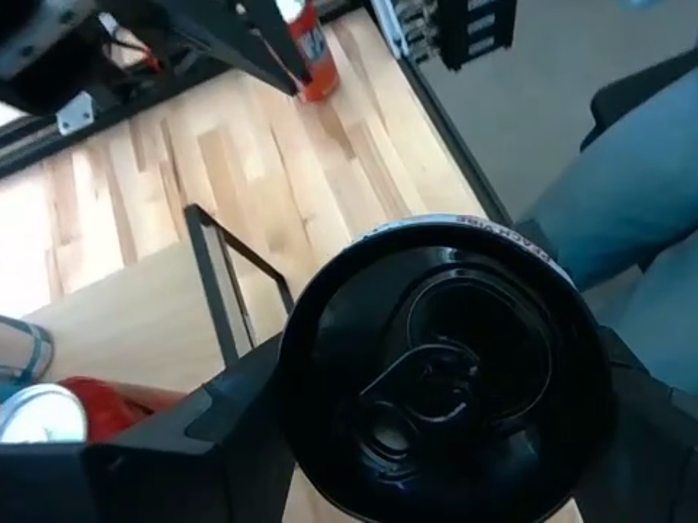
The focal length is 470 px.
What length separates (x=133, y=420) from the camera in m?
0.24

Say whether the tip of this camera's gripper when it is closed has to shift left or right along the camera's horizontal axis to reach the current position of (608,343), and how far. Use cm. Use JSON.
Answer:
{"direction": "right", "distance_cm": 2.9}

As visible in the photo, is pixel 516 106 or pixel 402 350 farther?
pixel 516 106

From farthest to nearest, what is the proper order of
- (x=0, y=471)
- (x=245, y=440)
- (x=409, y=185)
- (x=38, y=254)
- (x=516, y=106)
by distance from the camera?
1. (x=516, y=106)
2. (x=38, y=254)
3. (x=409, y=185)
4. (x=245, y=440)
5. (x=0, y=471)

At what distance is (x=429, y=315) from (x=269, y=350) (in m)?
0.03

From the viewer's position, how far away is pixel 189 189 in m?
0.59

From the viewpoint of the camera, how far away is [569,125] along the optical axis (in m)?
1.30

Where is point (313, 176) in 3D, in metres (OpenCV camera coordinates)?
(-0.041, -0.099, 0.556)

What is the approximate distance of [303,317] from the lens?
0.09 metres

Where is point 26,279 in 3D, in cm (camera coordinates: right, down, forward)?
(-39.5, 2.3, 60.1)

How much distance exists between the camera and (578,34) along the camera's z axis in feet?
4.61

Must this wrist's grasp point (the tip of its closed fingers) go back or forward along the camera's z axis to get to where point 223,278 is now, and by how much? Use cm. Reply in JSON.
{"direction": "forward", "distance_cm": 23.4}

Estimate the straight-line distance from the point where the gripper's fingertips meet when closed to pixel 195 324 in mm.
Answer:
273

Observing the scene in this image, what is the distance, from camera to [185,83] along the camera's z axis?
2.119 ft

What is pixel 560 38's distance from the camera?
141.4 centimetres

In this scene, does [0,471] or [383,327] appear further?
[383,327]

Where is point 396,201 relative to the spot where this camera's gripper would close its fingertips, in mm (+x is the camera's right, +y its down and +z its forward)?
(35, -86, 410)

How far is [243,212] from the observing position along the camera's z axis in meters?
0.56

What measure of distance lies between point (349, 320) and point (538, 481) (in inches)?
1.75

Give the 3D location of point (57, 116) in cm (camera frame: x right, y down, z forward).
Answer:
(-40.0, -19.9, 67.1)

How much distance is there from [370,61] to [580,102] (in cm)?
99.2

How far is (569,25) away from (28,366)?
5.340 feet

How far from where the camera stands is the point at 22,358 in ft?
1.18

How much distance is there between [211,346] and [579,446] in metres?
0.29

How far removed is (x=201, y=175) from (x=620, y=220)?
61.1cm

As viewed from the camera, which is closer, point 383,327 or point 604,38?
point 383,327

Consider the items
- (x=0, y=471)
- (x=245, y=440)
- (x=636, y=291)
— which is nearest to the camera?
(x=0, y=471)
